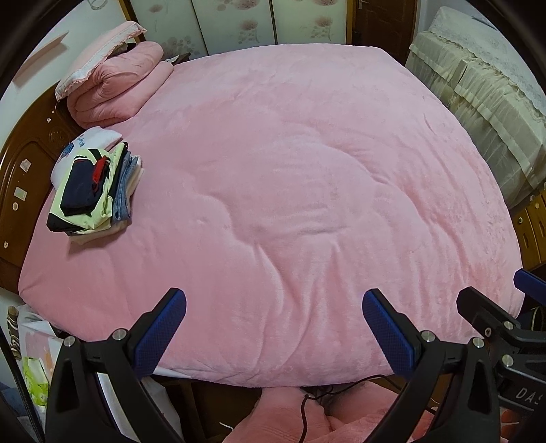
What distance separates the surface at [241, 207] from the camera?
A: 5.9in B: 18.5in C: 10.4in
B: 18.5in
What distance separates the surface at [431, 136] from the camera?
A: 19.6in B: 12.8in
A: 19.6in
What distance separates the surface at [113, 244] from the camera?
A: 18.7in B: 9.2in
A: 18.7in
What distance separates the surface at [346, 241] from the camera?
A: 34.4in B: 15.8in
B: 15.8in
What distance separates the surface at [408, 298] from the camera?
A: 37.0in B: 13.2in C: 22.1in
B: 13.2in
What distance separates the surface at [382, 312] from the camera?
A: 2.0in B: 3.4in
B: 3.4in
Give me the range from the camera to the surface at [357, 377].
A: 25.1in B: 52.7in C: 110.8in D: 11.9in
D: 11.9in
